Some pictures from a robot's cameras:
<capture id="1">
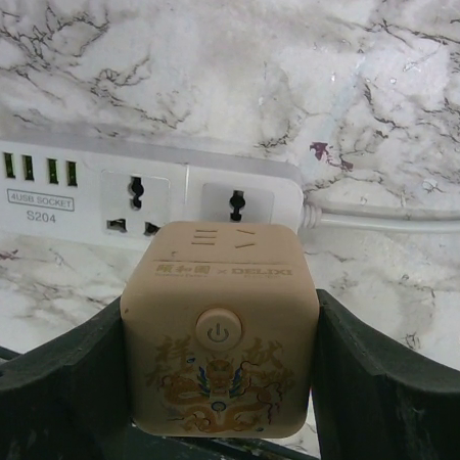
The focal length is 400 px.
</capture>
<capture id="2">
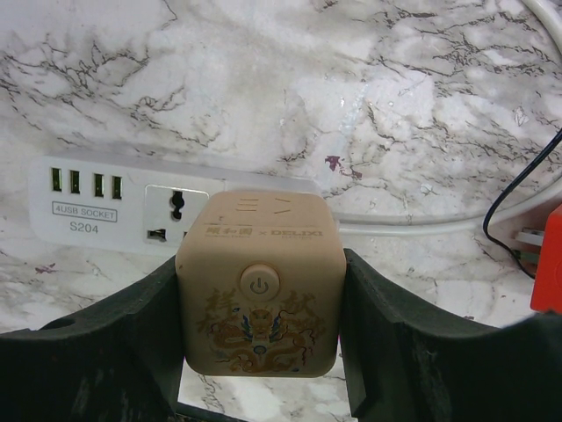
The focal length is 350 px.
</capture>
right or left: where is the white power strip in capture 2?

Left.

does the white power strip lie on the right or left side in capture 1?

Left.

